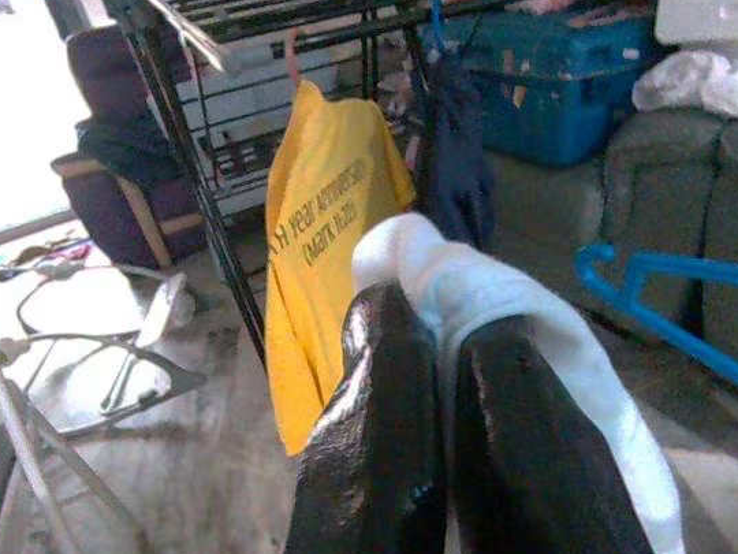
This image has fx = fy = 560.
[request] Where along the depth axis is the surface at <727, 26>, counting from the camera? Measure in inches.
[reply] Approximately 37.0 in.
[request] I'm checking: the surface at <193, 461> further than 60 in from the camera? (Y/N)
[reply] N.
[request] Which sits in front relative to the camera, the surface at <316, 130> or the surface at <197, 506>?
[reply] The surface at <316, 130>.
[request] how far between the surface at <193, 461> and the surface at <316, 130>
Measure in inches.
[reply] Approximately 34.4 in.
